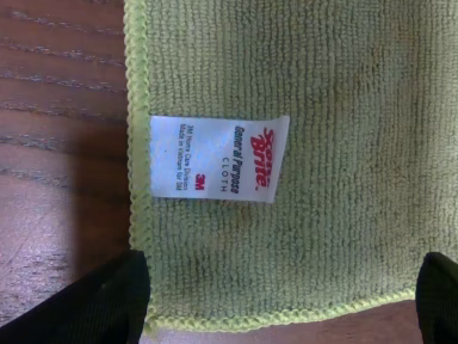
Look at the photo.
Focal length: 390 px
* **left-right and up-down from the gripper axis to the green cloth located at <445, 41>:** 2.0 in right, 1.8 in up
* **sideways move to the small white tag located at <214, 154>:** 0.6 in left
* **the green cloth located at <445, 41> depth along approach from the gripper tips:** 1.8 in
